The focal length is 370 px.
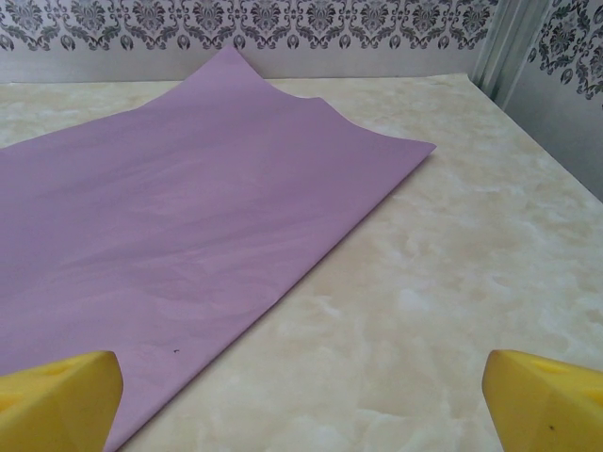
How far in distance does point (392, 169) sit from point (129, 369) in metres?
0.24

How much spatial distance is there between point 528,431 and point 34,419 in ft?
0.32

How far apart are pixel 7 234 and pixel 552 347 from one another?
34.2 centimetres

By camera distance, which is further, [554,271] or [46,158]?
[46,158]

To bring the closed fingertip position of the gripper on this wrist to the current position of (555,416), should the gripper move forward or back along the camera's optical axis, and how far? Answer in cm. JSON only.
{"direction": "back", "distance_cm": 2.4}

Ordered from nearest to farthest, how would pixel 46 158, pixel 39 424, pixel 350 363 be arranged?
pixel 39 424 → pixel 350 363 → pixel 46 158

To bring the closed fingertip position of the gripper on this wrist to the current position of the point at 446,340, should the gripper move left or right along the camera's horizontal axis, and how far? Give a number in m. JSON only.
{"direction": "right", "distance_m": 0.079}

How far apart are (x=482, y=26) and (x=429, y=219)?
31.0 cm

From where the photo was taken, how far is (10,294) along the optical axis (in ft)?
0.69

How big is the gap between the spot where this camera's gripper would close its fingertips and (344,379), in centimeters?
10.0

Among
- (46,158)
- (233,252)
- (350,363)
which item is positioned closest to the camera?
(350,363)

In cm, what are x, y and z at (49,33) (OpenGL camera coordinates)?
(-26.4, 20.6, -38.3)

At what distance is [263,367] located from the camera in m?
0.19

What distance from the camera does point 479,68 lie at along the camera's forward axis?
1.522 ft

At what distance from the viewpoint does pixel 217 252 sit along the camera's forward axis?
0.789 ft

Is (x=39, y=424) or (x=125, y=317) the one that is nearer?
(x=39, y=424)

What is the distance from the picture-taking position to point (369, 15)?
413 mm

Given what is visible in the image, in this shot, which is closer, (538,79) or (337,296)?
(337,296)

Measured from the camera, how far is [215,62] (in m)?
0.42

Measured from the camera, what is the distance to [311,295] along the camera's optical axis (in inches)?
8.65

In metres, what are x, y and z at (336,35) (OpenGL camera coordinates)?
(0.040, 0.224, -0.422)

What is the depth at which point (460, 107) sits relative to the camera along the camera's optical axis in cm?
41.1

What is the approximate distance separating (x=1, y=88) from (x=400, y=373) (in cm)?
48.4

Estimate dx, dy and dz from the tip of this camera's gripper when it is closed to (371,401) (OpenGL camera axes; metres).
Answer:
(0.033, -0.047, -0.083)

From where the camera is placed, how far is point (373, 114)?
1.279 ft

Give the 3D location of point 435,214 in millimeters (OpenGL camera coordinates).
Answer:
(101, 12, -278)

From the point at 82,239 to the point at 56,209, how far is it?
4.2 centimetres
